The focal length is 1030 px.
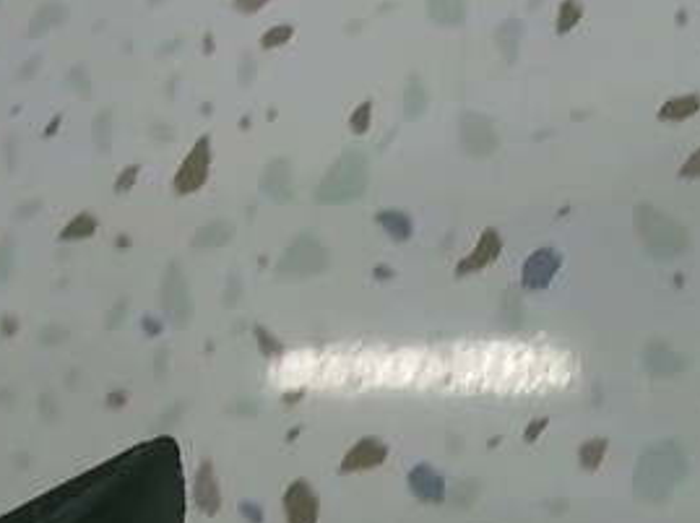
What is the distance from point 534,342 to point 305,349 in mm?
86

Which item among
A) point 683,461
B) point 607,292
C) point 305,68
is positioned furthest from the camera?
point 305,68

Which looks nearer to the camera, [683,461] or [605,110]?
[683,461]

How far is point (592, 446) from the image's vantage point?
1.034 ft

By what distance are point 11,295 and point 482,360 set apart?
21.2cm

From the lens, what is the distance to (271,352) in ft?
1.244

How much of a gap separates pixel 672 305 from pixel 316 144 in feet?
0.480

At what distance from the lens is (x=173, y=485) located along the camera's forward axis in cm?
14.8

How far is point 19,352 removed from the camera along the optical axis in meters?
0.438

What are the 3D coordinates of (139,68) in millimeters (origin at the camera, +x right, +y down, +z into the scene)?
(-83, -77, 435)

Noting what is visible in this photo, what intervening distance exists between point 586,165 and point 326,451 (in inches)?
5.25

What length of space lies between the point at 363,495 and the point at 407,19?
171 mm

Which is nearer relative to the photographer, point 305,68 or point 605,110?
point 605,110

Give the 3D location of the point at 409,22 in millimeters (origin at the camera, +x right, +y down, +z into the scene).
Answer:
(23, -86, 377)

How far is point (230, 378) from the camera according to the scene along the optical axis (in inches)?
15.19

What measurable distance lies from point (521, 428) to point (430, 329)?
47 mm

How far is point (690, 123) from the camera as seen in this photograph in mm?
320

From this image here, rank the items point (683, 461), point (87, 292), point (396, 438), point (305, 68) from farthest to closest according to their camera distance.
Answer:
point (87, 292) > point (305, 68) > point (396, 438) > point (683, 461)

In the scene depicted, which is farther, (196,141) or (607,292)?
(196,141)

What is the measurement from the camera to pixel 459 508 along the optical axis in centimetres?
33.3

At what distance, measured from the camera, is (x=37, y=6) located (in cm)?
46.8

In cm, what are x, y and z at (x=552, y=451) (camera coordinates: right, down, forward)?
(6.5, 6.1, 32.1)

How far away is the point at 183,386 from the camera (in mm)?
395
